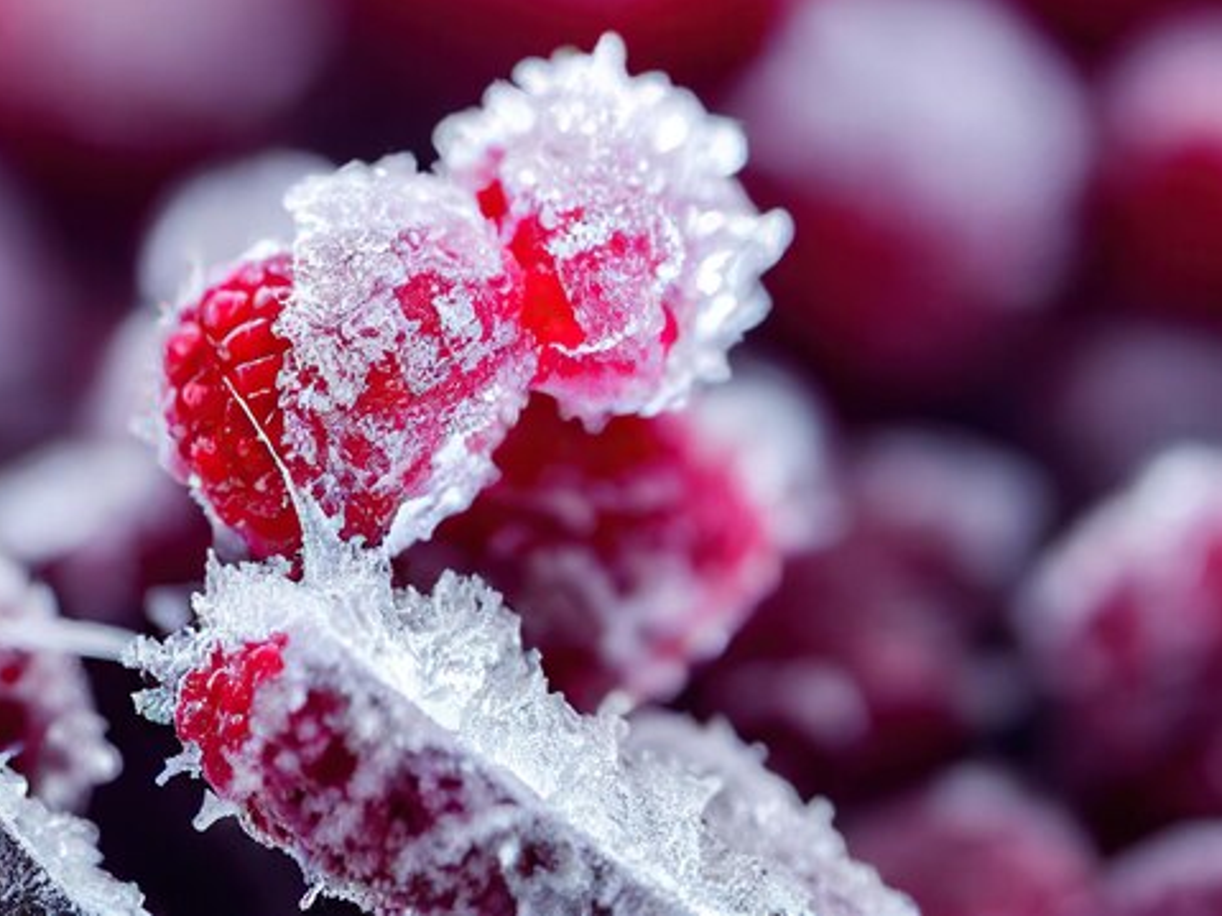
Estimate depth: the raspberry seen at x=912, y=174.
14.0 cm
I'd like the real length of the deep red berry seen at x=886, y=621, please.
1.7 cm
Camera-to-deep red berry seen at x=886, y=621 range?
13.0 cm
